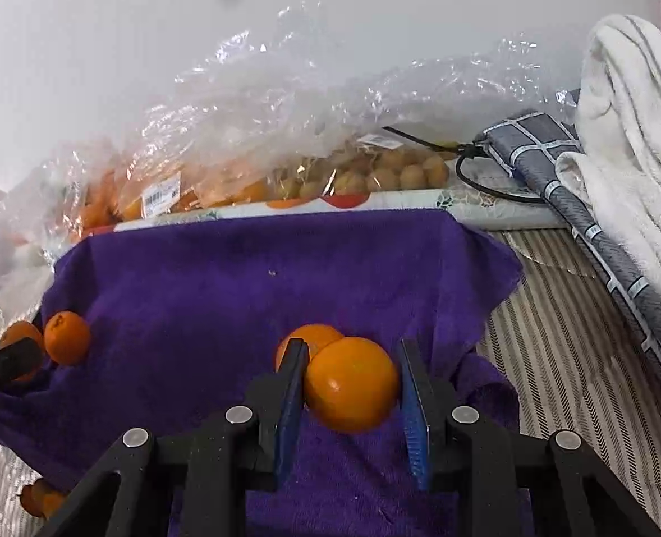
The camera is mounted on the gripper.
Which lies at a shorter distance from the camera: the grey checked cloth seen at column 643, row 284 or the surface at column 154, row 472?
The closer one is the surface at column 154, row 472.
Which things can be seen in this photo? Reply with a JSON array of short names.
["gripper jaws", "orange fruits", "spread-out cloth", "clear plastic bags", "striped fabric", "checked fabric", "white towel", "black cable"]
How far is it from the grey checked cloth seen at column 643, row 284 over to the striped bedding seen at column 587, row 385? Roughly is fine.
Just about 0.06 meters.
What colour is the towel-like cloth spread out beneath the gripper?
The cloth is purple.
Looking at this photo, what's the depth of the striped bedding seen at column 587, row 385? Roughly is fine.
Approximately 0.14 meters.
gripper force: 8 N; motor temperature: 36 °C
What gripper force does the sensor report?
8 N
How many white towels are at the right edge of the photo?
There is one white towel.
